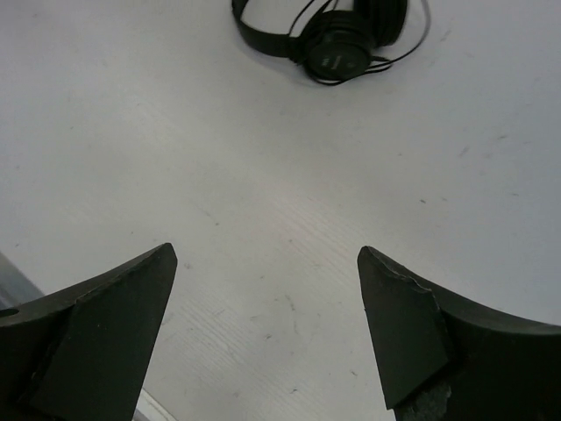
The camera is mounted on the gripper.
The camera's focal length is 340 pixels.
Relative to the gripper, the round earcup at (x=337, y=41) is on the right.
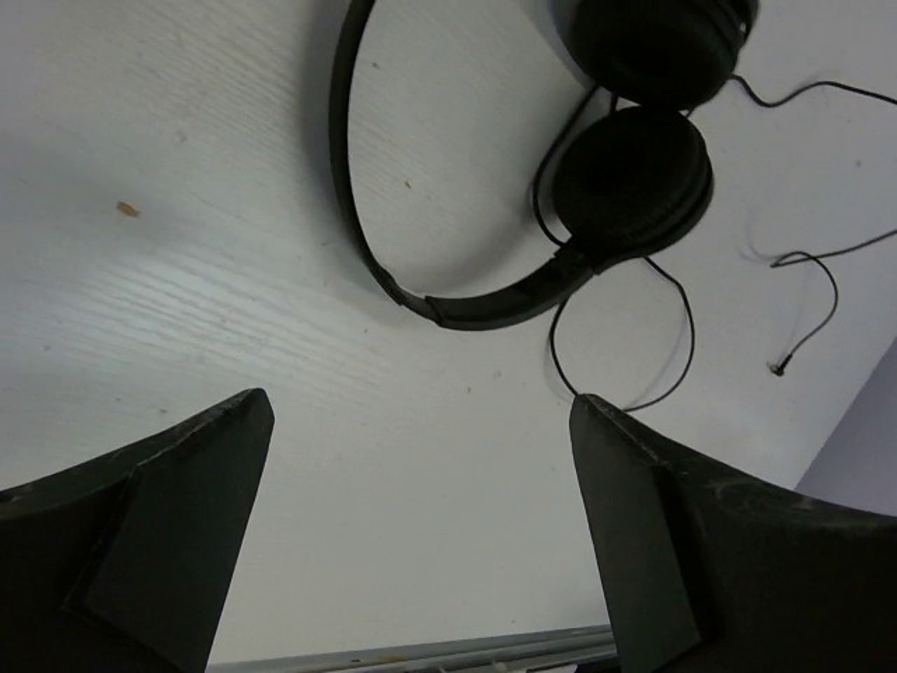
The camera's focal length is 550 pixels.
Relative to the gripper, the headphones at (x=665, y=55) is on the right.
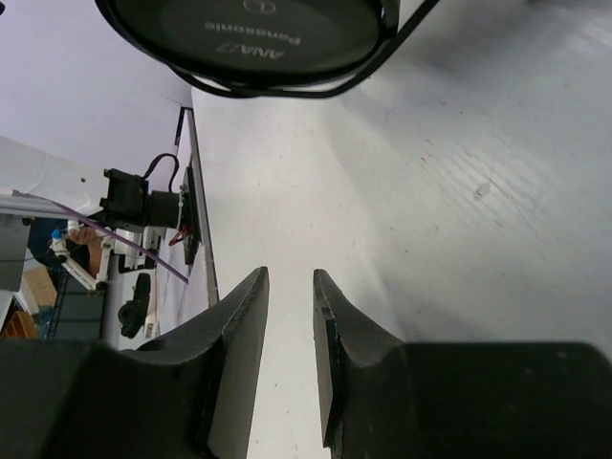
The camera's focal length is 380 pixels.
Relative to the gripper, the headphones at (x=340, y=45) is on the right.
